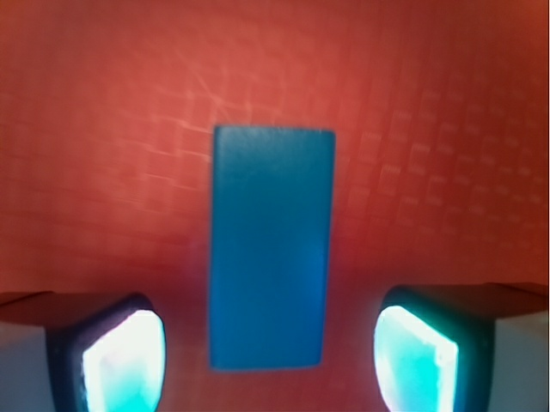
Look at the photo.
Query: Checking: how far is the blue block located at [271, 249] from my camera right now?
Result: By my estimate, the blue block located at [271, 249] is 6.7cm from the camera.
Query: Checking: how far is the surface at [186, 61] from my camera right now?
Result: By my estimate, the surface at [186, 61] is 7.8cm from the camera.
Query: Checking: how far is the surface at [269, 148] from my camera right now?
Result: By my estimate, the surface at [269, 148] is 6.5cm from the camera.
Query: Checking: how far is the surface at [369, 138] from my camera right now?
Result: By my estimate, the surface at [369, 138] is 8.3cm from the camera.
